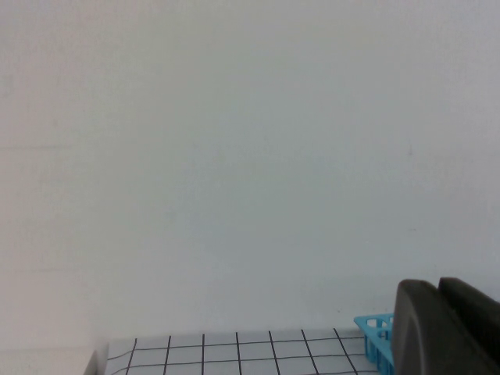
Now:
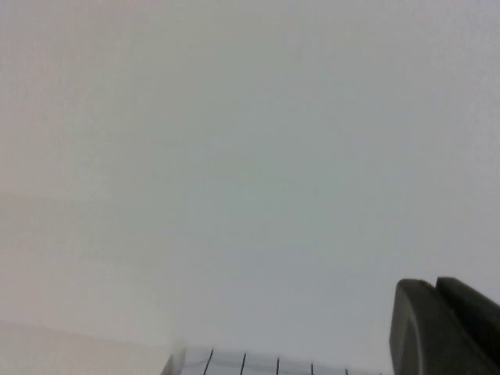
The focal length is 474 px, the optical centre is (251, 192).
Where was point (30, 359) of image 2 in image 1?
out of view
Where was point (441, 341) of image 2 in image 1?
on the gripper
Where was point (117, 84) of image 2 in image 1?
out of view
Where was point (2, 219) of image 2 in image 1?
out of view
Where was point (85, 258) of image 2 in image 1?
out of view
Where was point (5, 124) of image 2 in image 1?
out of view
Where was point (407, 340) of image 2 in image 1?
on the gripper
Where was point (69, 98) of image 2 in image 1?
out of view
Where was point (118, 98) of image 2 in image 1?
out of view
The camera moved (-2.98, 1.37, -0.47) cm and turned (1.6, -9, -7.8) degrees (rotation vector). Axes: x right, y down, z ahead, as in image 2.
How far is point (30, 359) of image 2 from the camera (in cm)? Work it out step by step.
In image 1: out of view, so can't triangulate
Estimated depth ≈ 52.7 cm
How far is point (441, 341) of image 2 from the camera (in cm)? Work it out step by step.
In image 1: it moves with the camera, so can't triangulate
Estimated depth ≈ 8.3 cm
